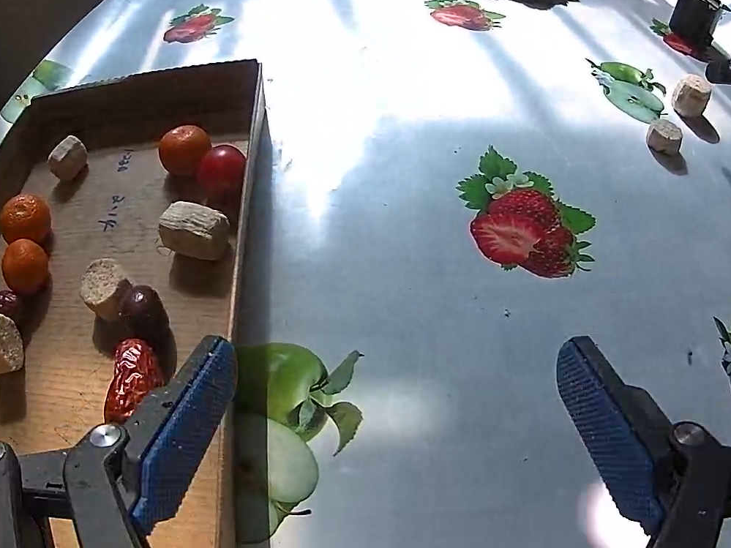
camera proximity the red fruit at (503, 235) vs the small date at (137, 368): the small date
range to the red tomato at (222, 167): 9in
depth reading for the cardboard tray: 9in
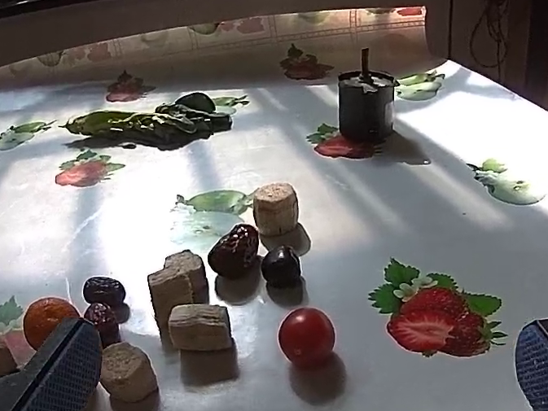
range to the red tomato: 10in
